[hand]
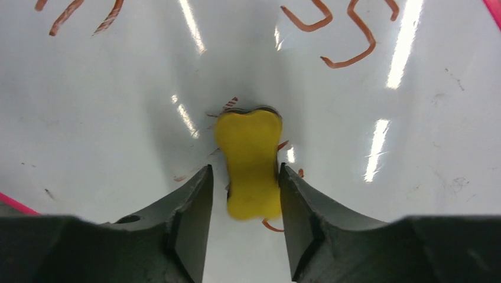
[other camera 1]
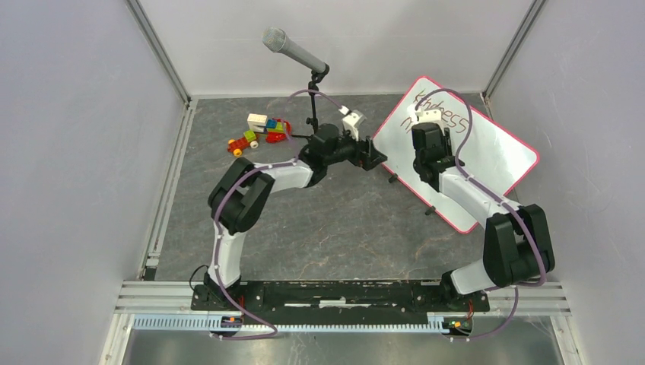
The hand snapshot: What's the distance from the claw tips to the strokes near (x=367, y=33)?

10.0 centimetres

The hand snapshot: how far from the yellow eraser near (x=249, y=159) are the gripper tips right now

1.6 centimetres

